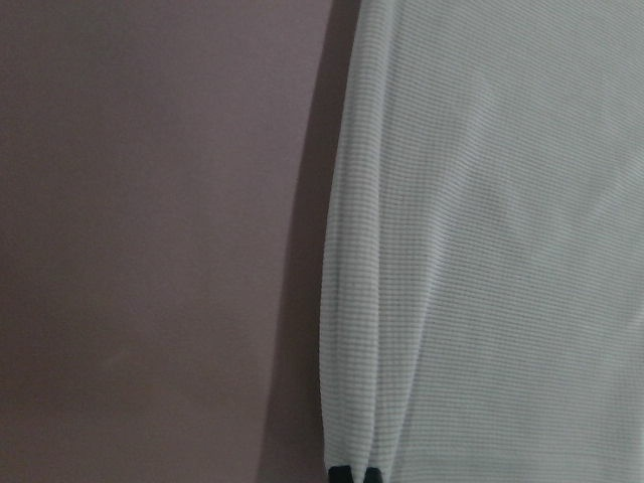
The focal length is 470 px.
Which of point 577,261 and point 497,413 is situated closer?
point 497,413

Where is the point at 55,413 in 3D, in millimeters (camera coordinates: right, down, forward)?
(-80, 51, 141)

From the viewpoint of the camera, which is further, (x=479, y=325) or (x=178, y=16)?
(x=479, y=325)

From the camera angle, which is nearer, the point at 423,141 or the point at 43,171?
the point at 43,171

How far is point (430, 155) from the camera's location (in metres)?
0.192

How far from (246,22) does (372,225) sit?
0.086 m

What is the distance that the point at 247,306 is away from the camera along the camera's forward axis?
16.4cm

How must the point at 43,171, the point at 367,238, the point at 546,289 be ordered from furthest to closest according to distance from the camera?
the point at 546,289 > the point at 367,238 > the point at 43,171

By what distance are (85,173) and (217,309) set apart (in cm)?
6.0

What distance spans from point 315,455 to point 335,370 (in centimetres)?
3.7

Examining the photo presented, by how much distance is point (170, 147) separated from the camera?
0.156 m

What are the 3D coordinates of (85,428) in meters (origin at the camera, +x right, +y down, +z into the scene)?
(-0.073, 0.057, 0.143)

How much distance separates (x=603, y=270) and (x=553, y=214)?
4.1 centimetres

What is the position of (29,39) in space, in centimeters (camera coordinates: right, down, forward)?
(-8.9, -6.2, 14.2)

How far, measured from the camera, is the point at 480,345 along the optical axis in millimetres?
198

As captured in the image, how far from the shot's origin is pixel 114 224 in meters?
0.149

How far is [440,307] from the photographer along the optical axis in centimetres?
19.1

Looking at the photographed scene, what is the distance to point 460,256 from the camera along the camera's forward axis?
0.645 ft

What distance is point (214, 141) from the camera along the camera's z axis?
0.162 meters

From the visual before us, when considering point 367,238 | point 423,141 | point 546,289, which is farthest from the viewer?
point 546,289

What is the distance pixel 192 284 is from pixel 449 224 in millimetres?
105

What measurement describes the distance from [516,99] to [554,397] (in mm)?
137

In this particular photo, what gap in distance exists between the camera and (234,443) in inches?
6.31
